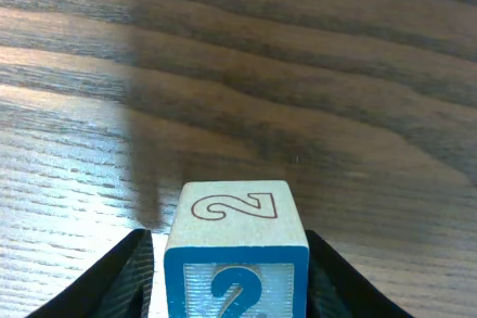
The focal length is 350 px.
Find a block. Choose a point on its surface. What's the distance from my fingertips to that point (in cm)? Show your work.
Where the fingertips would meet: pixel (217, 248), depth ~ 9.5 cm
Block: pixel (237, 249), depth ~ 7.3 cm
Ahead = object depth - fingertip depth = 7.3 - 9.5 = -2.2 cm
Right of the fingertips ~ 0.5 cm
Down from the fingertips ~ -0.8 cm
Distance = sqrt(ahead**2 + right**2 + down**2) = sqrt((-2.2)**2 + 0.5**2 + (-0.8)**2) = 2.4 cm
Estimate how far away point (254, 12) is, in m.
0.09
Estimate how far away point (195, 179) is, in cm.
9.9
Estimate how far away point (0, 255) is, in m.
0.11
